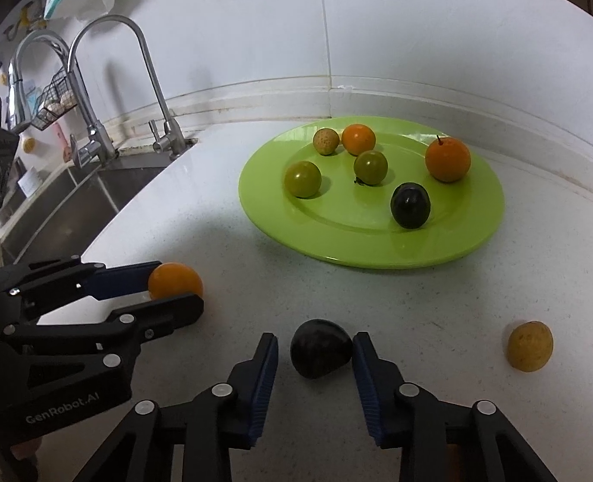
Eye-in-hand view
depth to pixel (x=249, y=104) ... 360 millimetres
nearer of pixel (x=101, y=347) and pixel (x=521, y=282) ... pixel (x=101, y=347)
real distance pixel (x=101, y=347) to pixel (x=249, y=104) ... 373 millimetres
